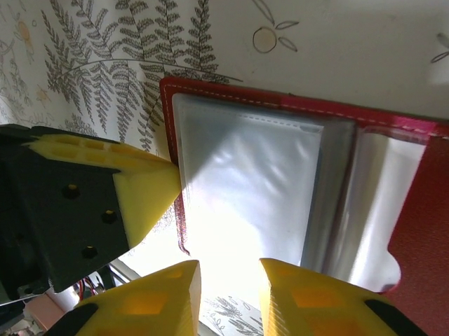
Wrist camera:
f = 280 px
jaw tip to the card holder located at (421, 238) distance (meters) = 0.059
